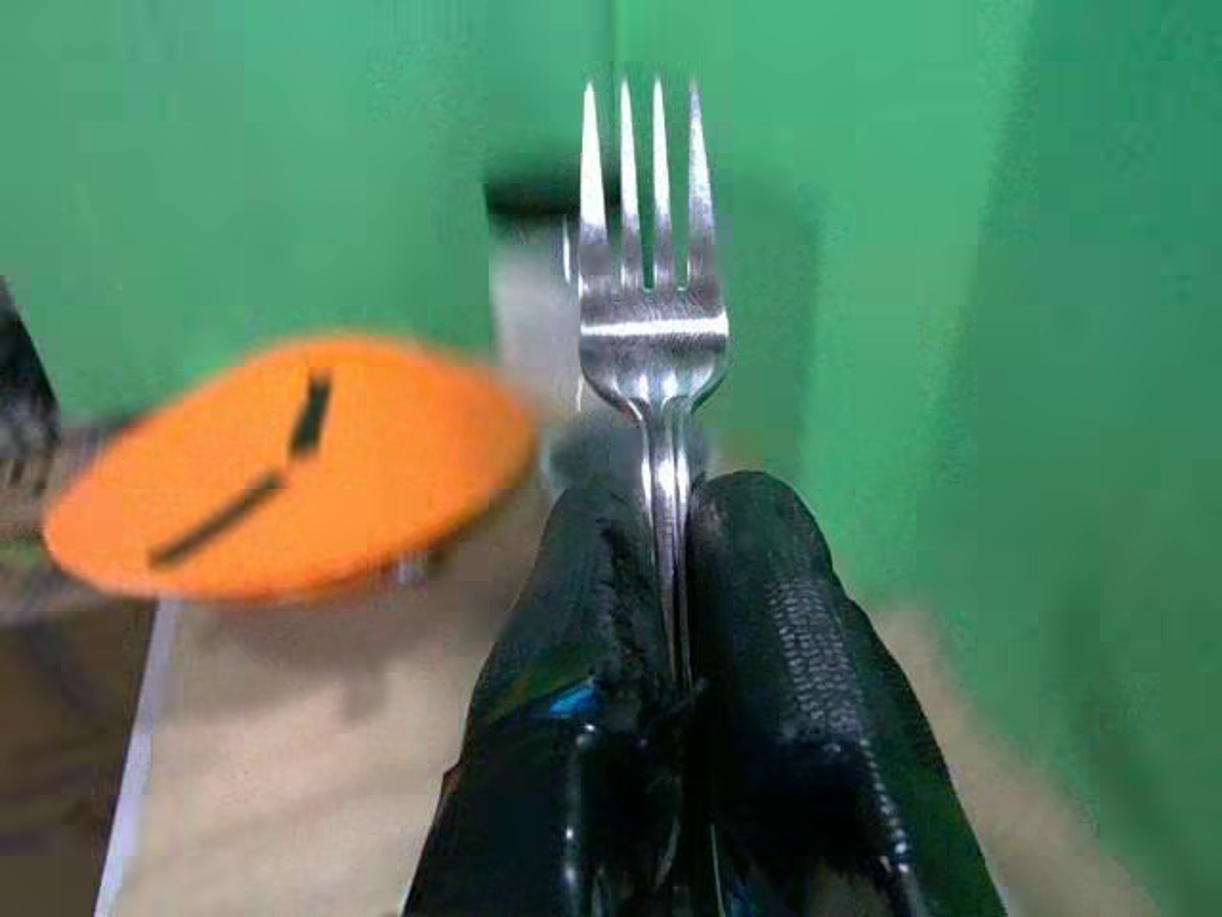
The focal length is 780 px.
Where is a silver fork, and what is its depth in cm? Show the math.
Location: (655, 342)
Endpoints: (591, 385), (717, 382)
Apparent size = sqrt((717 - 591)^2 + (385 - 382)^2) = 126 px
Physical size: about 1.8 cm
Distance from the camera = focal length * physical size / apparent size = 780 * 1.8 / 126 = 11.1 cm
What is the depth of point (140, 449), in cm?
41.5
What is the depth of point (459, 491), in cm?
37.1
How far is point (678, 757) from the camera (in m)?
0.066
